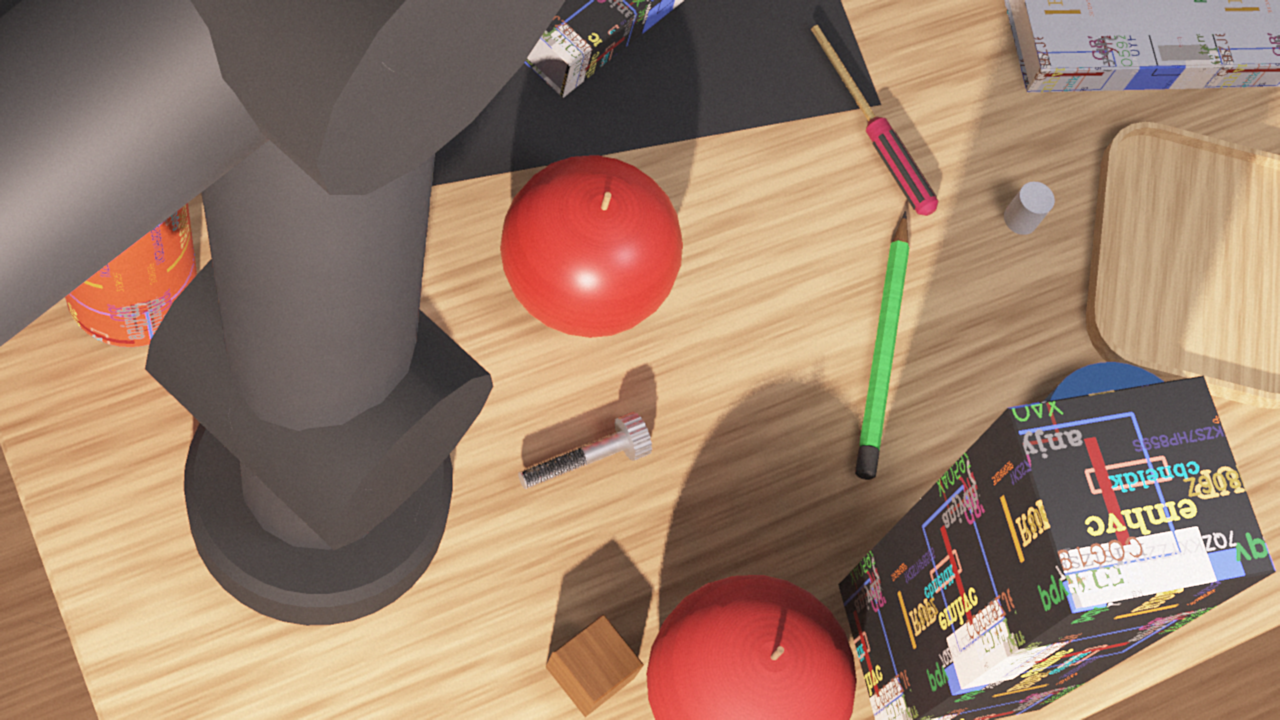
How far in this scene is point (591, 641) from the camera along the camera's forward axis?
0.693 meters

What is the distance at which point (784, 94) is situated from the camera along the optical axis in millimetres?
837

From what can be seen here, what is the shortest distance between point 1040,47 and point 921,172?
0.089 m

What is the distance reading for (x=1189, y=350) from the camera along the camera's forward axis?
2.676ft

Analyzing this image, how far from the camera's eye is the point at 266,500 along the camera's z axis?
64.5cm

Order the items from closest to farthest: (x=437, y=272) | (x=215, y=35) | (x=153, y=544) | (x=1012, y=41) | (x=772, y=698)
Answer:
(x=215, y=35) < (x=772, y=698) < (x=153, y=544) < (x=437, y=272) < (x=1012, y=41)

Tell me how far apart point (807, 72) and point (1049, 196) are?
0.415 ft

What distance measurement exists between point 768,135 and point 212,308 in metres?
0.334

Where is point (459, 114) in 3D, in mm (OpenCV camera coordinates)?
(-39, -53, 390)

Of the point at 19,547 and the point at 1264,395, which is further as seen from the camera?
the point at 19,547

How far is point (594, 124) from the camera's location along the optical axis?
813 millimetres

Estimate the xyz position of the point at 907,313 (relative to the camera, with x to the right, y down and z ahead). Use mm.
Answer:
(119, -21, 802)

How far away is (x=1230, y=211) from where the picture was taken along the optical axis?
2.788ft

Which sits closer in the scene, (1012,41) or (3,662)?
(1012,41)

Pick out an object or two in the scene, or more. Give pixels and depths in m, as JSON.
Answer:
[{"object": "pencil", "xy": [883, 354], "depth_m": 0.782}, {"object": "box", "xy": [1054, 554], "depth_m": 0.548}]

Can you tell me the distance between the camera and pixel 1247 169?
0.861 m

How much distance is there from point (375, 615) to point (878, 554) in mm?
199

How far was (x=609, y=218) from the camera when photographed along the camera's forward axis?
0.716 meters
